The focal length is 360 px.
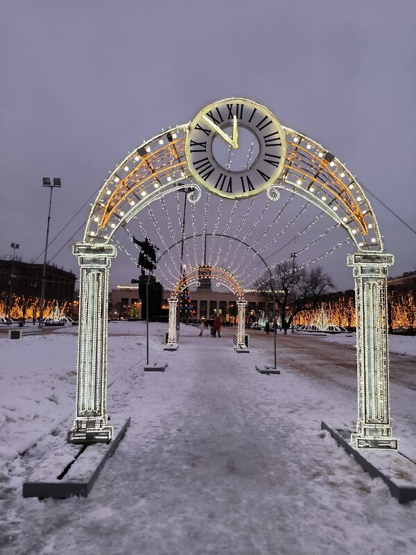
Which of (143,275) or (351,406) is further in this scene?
(143,275)

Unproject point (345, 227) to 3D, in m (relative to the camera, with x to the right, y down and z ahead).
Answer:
(2.28, -0.83, 5.93)

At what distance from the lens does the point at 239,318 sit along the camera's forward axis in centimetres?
2152

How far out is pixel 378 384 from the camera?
5422 millimetres

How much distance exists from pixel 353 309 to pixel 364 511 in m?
76.0

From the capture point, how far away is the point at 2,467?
4.50 metres

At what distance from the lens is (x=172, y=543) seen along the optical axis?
3115mm

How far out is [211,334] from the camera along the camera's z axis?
118 feet

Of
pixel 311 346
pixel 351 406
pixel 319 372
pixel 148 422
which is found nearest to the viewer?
pixel 148 422

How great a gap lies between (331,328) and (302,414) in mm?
56914

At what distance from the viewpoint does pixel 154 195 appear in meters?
6.08

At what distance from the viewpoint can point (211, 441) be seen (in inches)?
225

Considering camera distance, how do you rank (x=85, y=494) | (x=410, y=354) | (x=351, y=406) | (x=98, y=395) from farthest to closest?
(x=410, y=354) → (x=351, y=406) → (x=98, y=395) → (x=85, y=494)

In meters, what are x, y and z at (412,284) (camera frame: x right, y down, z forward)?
(30.68, 1.09, 53.78)

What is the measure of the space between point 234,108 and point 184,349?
1764 centimetres

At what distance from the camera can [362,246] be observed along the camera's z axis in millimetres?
5812

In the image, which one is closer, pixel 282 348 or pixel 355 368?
pixel 355 368

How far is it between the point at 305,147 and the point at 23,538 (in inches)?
239

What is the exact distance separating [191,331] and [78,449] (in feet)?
129

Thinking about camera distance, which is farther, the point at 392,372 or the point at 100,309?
the point at 392,372

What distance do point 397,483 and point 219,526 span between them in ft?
6.77

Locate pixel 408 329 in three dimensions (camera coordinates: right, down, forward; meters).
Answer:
(29.36, 7.55, 52.34)

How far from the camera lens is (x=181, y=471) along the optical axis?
181 inches
